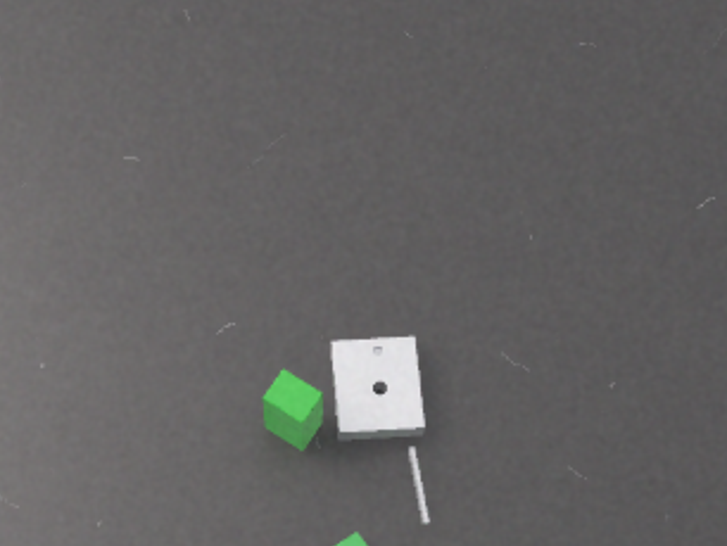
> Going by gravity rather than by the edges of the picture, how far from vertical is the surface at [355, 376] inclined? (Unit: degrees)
90
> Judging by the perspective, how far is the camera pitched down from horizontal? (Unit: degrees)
66
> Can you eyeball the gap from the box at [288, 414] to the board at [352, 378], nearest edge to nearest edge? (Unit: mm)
10
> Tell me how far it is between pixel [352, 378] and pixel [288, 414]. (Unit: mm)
70
